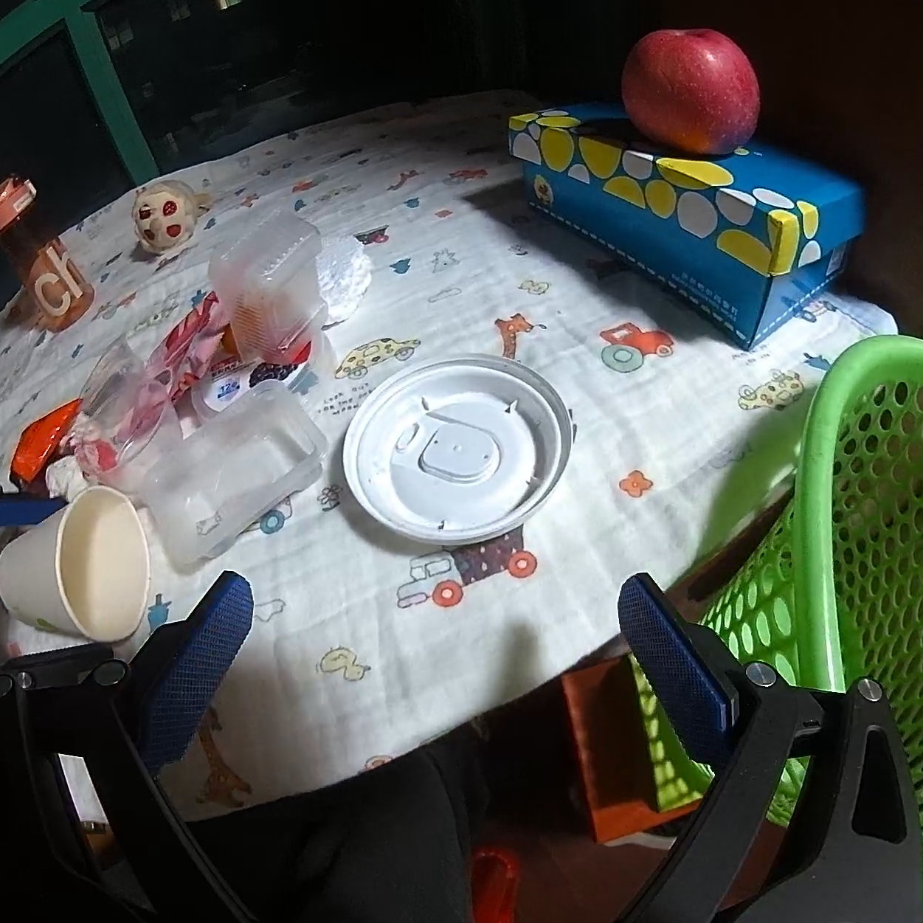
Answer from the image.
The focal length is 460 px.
Input: If the items were listed from top to bottom as they appear in the image, would the round white plastic lid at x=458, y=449 come before the red apple?
[A] no
[B] yes
Output: A
Input: The white paper cup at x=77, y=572 would fall on which page of a book spread, left or right, if the image is printed mirrored?
[A] right
[B] left
Output: A
Input: From the camera's view, is the claim 'the round white plastic lid is not right of the white paper cup' mistaken?
[A] yes
[B] no
Output: A
Input: Suppose the lens faces north horizontally: is the red apple more to the west or east of the image centre?
[A] east
[B] west
Output: A
Input: Moving rightward in the image from the red apple, is the gripper heading toward or away from the round white plastic lid?
[A] away from
[B] toward
Output: A
